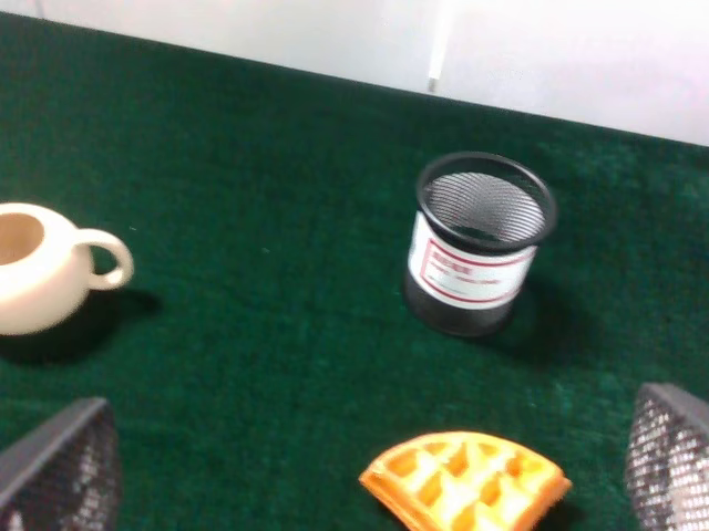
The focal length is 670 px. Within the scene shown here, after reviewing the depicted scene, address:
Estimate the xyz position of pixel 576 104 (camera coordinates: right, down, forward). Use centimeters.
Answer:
(20.9, -15.4, 64.7)

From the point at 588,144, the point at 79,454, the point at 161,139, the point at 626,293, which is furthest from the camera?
the point at 588,144

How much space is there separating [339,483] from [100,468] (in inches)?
12.02

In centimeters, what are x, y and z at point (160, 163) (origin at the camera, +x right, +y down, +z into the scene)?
(-16.2, -8.5, 55.8)

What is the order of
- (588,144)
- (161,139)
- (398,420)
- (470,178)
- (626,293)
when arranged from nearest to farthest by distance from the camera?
1. (398,420)
2. (470,178)
3. (626,293)
4. (161,139)
5. (588,144)

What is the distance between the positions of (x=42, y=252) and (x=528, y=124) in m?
0.443

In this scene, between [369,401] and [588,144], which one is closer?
[369,401]

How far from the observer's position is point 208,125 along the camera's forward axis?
597 millimetres

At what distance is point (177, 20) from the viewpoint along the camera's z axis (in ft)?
2.180

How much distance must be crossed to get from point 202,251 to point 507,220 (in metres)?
0.223

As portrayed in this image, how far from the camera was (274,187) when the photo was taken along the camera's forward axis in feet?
1.814

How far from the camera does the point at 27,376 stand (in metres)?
0.419

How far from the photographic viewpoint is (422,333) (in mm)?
469

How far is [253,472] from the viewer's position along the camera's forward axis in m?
0.391

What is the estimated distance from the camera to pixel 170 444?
398 millimetres

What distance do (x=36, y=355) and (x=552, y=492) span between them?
32.1 centimetres

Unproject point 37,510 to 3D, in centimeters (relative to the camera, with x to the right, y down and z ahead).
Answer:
(-4.1, 3.1, 8.7)

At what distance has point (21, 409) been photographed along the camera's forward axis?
40.4 cm

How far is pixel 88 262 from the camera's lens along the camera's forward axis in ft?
1.436

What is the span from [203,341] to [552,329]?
244 mm

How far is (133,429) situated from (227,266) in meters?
0.138

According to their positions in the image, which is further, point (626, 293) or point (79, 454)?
point (626, 293)

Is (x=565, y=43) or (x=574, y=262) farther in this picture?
(x=565, y=43)
